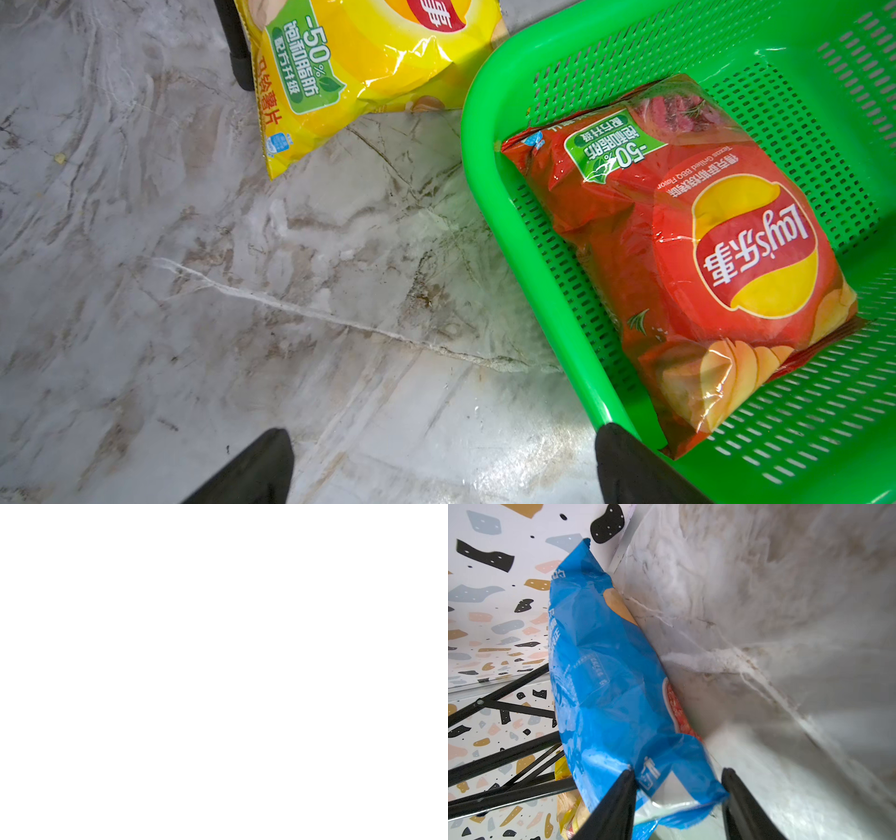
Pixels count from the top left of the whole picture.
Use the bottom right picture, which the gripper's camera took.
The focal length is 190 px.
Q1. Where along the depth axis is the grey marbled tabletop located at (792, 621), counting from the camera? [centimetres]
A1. Somewhere near 7.3 centimetres.

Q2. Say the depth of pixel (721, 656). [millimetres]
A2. It's 105 millimetres away.

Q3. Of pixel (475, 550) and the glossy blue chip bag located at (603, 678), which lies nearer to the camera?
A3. The glossy blue chip bag located at (603, 678) is nearer.

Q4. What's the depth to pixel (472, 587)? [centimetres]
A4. Roughly 22.7 centimetres.

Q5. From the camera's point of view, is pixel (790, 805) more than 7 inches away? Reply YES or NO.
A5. NO.

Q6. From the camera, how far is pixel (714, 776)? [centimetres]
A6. It's roughly 8.7 centimetres from the lens.

